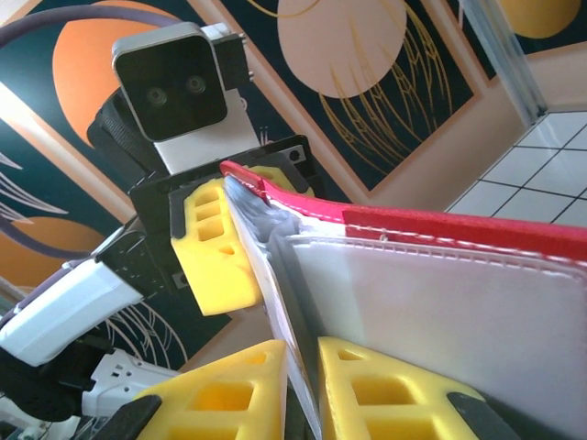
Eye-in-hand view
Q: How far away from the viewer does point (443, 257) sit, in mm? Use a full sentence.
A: In this image, the depth of point (443, 257) is roughly 61 millimeters.
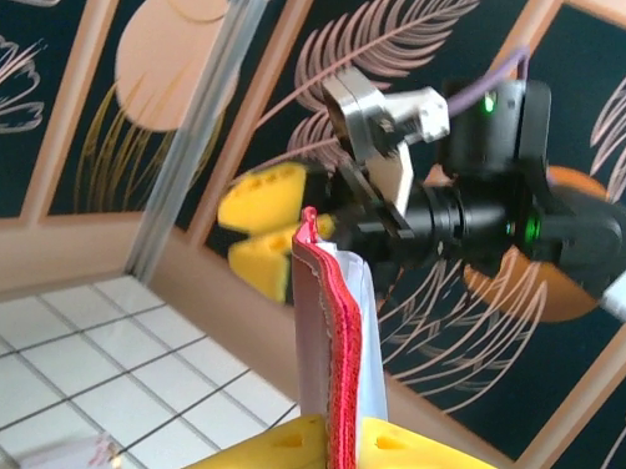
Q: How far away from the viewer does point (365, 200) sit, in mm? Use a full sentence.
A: In this image, the depth of point (365, 200) is roughly 301 millimeters.
